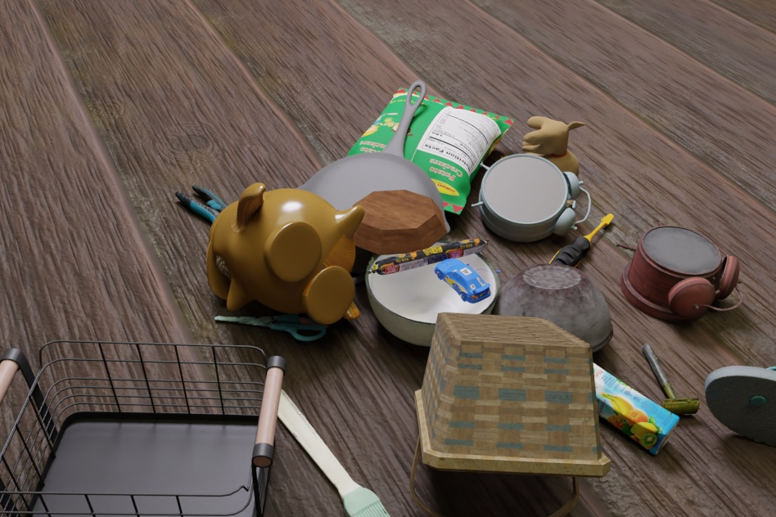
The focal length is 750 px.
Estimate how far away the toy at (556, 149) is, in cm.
111.5
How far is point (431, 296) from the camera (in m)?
0.841
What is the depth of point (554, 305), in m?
0.831
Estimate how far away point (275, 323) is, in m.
0.863
